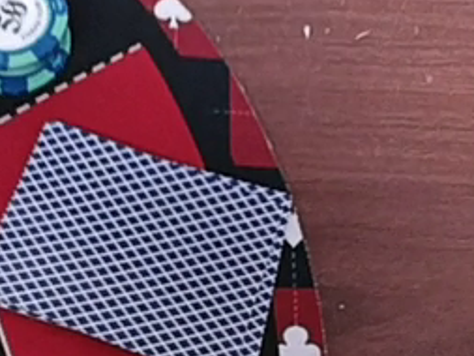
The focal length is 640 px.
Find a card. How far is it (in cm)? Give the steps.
Location: (147, 253)
Endpoints: (7, 212), (272, 293)
Size in pixels = √((272 − 7)² + (293 − 212)²) = 277 px
Actual size ≈ 8.9 cm
Distance from the camera = focal length × actual size / size in pixels = 640 × 8.9 / 277 = 20.6 cm
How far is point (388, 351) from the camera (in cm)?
20.2
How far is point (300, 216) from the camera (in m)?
0.216
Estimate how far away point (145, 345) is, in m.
0.185
